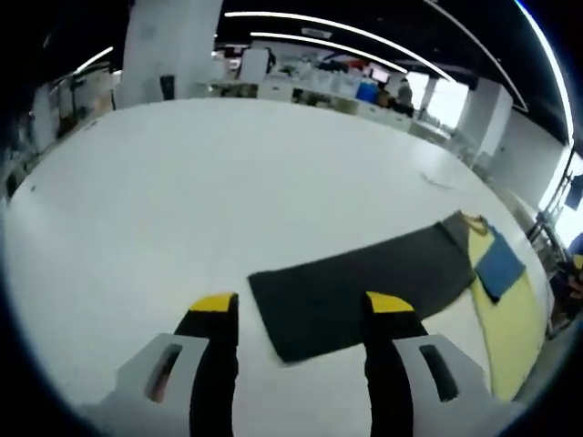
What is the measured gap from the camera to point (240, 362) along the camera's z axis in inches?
4.29

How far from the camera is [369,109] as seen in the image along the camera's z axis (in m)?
1.974

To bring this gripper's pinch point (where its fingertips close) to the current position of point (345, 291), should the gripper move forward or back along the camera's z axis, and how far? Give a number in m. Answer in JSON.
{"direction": "forward", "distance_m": 0.048}

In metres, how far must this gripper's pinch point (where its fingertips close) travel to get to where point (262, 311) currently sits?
0.047

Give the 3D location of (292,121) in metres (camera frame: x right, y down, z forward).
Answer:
(-0.021, -0.296, 0.575)

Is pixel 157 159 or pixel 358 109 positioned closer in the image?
pixel 157 159

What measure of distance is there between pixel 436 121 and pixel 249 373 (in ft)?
16.798

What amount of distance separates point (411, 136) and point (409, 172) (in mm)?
665

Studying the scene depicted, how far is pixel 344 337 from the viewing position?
137 mm

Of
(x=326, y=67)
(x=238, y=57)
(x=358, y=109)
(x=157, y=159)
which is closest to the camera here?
(x=157, y=159)

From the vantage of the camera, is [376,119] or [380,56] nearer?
[376,119]

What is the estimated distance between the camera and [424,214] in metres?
0.309

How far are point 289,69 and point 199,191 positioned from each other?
5494 millimetres

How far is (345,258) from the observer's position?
8.03 inches

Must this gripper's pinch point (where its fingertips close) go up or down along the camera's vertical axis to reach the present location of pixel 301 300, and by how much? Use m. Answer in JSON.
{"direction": "down", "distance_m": 0.027}

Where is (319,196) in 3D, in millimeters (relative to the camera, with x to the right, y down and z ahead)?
(29, -25, 285)

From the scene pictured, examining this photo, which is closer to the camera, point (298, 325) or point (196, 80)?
point (298, 325)

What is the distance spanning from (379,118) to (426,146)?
1455 millimetres

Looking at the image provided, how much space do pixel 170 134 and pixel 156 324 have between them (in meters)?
0.466

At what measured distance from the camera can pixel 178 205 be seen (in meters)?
0.219

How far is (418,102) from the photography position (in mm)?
5802

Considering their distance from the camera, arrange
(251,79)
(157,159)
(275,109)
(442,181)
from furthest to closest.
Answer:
(251,79) → (275,109) → (442,181) → (157,159)

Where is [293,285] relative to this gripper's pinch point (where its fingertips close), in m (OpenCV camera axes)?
(-0.003, 0.016, 0.045)

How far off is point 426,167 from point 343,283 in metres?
0.561

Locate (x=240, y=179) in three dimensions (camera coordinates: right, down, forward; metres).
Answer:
(-0.089, -0.051, 0.283)

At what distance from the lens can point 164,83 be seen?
4.509 feet

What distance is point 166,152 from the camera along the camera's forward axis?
0.319m
